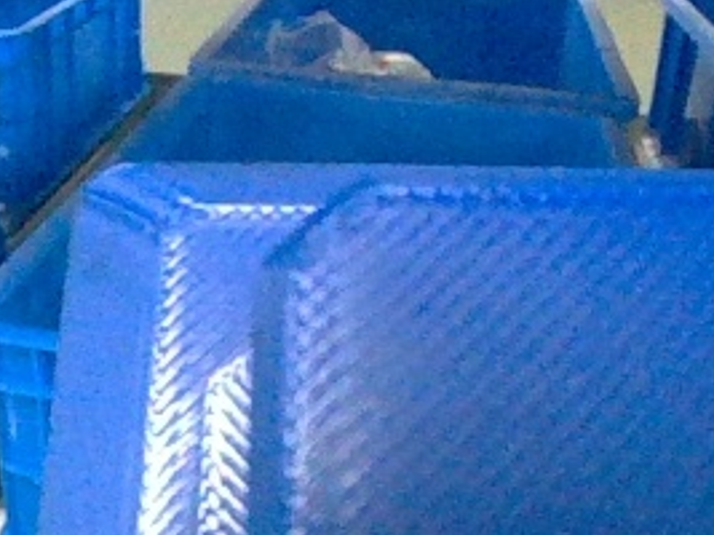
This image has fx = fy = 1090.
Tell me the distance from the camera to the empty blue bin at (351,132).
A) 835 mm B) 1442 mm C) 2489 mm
A) 835 mm

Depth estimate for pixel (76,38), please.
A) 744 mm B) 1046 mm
B) 1046 mm

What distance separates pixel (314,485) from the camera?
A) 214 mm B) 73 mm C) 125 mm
B) 73 mm

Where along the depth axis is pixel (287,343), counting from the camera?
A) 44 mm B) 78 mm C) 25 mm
B) 78 mm

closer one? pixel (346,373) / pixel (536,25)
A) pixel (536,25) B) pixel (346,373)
B) pixel (346,373)

